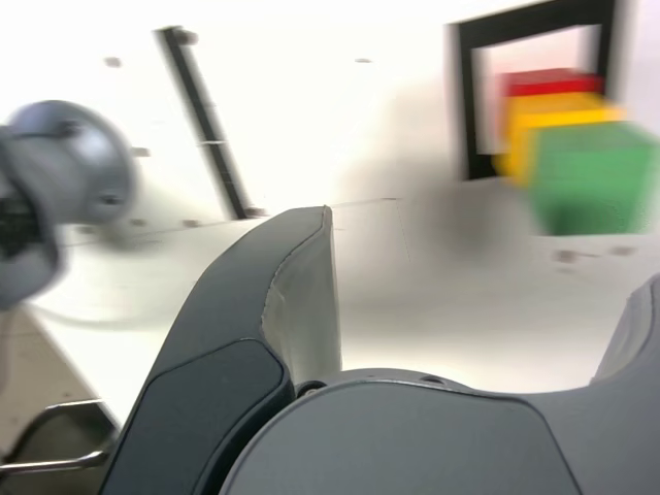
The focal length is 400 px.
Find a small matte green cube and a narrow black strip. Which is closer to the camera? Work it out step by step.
Small matte green cube: at (590, 186), depth ~ 16.5 cm
Narrow black strip: at (179, 56), depth ~ 28.0 cm
Compare the depths: 16.5 < 28.0
Closer to the camera: small matte green cube
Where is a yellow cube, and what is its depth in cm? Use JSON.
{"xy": [534, 112], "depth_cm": 20.0}
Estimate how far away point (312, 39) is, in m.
0.263
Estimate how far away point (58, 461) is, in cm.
90.2
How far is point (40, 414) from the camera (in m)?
1.143
